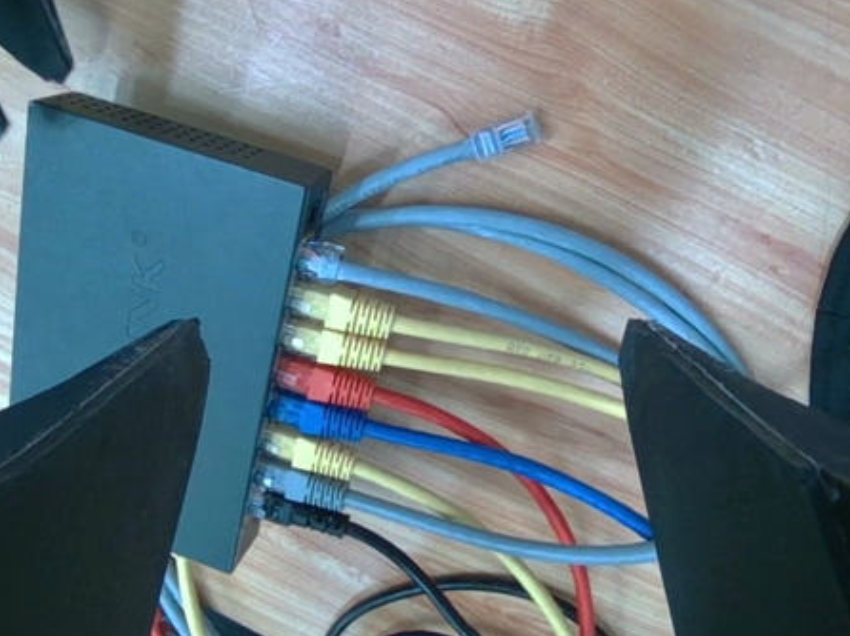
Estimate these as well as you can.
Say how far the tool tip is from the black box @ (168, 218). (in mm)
About 142 mm straight-line.
